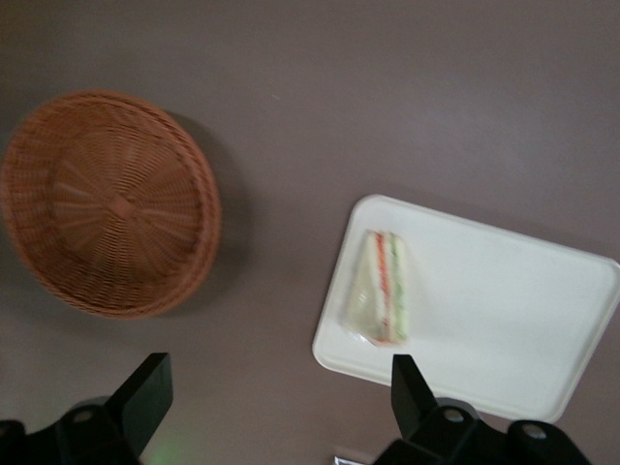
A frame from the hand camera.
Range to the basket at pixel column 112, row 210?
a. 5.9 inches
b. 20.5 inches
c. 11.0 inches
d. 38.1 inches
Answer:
b
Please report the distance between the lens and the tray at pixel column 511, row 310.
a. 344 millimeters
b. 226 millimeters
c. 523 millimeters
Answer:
c
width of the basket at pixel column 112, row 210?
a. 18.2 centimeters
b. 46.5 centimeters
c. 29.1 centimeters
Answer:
c
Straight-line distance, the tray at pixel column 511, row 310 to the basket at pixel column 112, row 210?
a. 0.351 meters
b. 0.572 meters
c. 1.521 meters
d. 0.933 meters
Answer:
b
